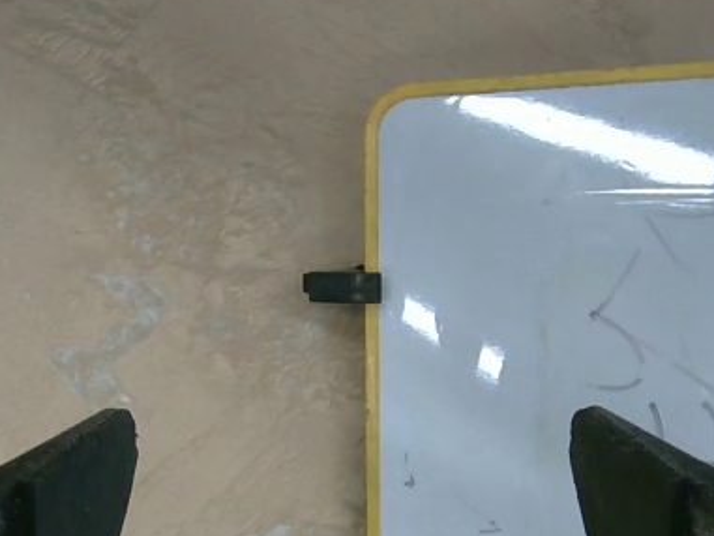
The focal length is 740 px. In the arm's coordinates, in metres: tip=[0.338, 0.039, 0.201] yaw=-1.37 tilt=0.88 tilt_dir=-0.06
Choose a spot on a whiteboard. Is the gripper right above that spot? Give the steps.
Whiteboard: pixel (684, 253)
Going straight down, the gripper lands at: (229, 359)
Gap right in the image ~ 0.162 m
Gap up in the image ~ 0.043 m
Image right, in the arm's axes = (cos(yaw), sin(yaw)) = (cos(-1.37), sin(-1.37)) = (0.199, -0.980)
Image up, in the arm's axes = (-sin(yaw), cos(yaw)) = (0.980, 0.199)
Move = gap right * image right + gap up * image up = 0.162 * (0.199, -0.980) + 0.043 * (0.980, 0.199) = (0.074, -0.150) m
New position = tip + move = (0.338, 0.039) + (0.074, -0.150) = (0.412, -0.111) m
Distance to move = sqrt(0.074**2 + (-0.150)**2) = 0.167 m
Lined up (within 0.02 m)? 0.167 >= 0.02, so no
